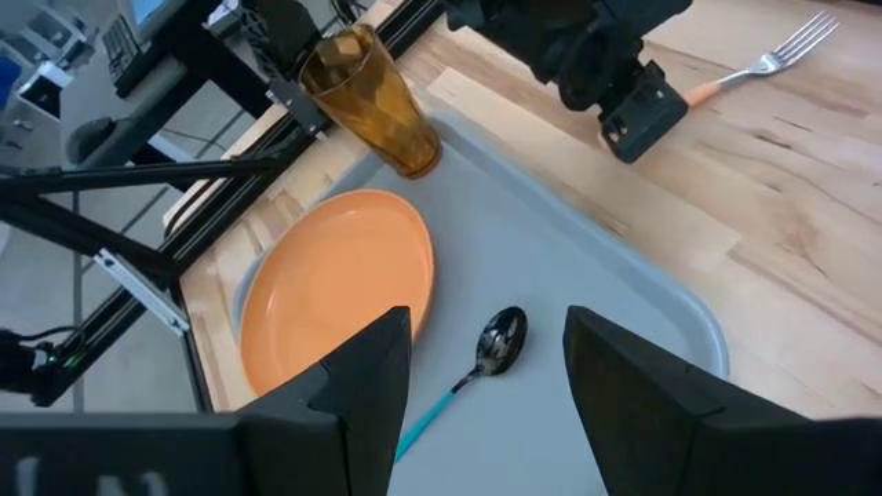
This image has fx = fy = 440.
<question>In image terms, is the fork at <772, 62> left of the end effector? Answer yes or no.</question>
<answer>no</answer>
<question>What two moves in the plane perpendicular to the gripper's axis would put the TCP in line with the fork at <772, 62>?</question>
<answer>Move the gripper 275mm right and 75mm up.</answer>
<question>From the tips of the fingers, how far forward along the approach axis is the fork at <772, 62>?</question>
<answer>About 327mm along the axis.</answer>
